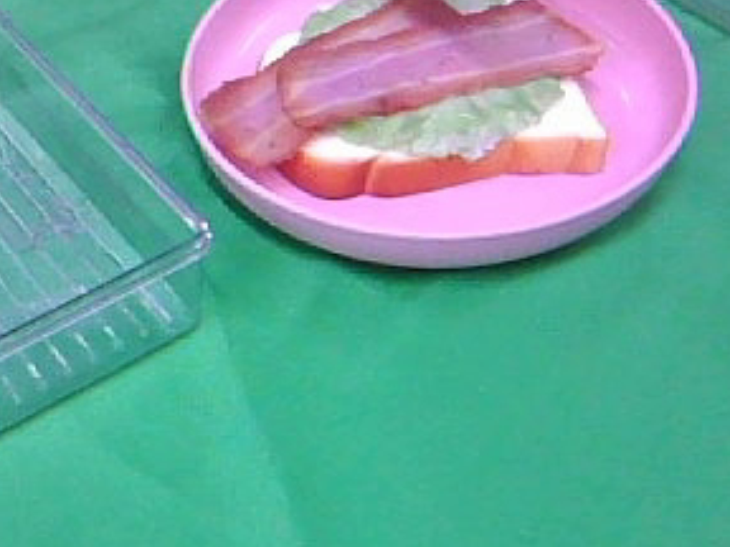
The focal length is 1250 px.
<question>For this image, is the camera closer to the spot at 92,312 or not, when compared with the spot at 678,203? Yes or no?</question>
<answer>yes</answer>
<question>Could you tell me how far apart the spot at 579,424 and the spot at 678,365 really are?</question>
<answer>~0.046 meters</answer>
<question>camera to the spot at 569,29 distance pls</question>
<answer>~0.553 meters</answer>
